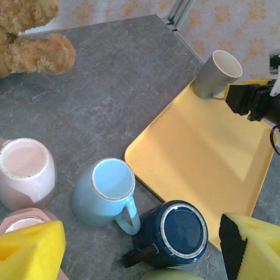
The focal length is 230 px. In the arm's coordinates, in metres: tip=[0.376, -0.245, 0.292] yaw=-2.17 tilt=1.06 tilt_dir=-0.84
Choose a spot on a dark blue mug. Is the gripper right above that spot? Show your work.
Dark blue mug: pixel (180, 230)
Where the gripper would land: (65, 266)
Offset right in the image ≈ 0.134 m
Offset up in the image ≈ 0.040 m
Image right, in the arm's axes = (cos(yaw), sin(yaw)) = (cos(-2.17), sin(-2.17)) = (-0.564, -0.826)
Image up, in the arm's axes = (-sin(yaw), cos(yaw)) = (0.826, -0.564)
Move = offset right × image right + offset up × image up = 0.134 × (-0.564, -0.826) + 0.040 × (0.826, -0.564) = (-0.043, -0.133) m
New position = tip + move = (0.376, -0.245) + (-0.043, -0.133) = (0.333, -0.378) m
Distance to move = √((-0.043)² + (-0.133)²) = 0.140 m
Lined up (within 0.02 m)? 0.140 ≥ 0.02, so no
